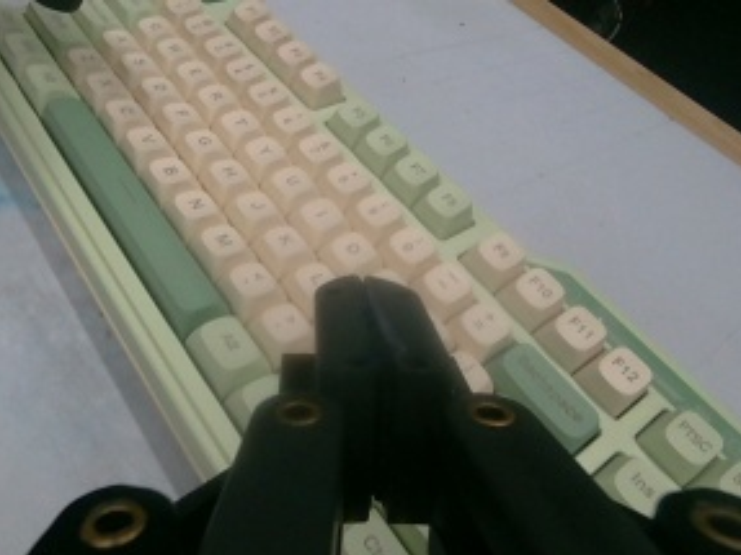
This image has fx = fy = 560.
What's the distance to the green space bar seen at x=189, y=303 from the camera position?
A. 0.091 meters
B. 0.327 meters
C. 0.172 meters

C

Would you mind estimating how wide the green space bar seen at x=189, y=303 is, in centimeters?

1.7 centimeters

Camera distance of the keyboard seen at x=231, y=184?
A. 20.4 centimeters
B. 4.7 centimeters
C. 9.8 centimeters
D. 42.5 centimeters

A

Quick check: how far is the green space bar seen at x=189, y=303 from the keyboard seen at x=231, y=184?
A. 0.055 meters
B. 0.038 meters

A

